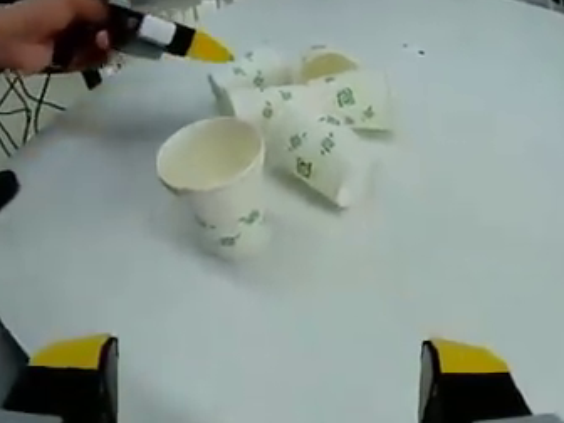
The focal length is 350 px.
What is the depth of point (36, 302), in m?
0.253
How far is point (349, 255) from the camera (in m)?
0.258
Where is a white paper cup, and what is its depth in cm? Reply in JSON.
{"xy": [259, 69], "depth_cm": 39.5}
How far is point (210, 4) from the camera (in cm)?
343.6
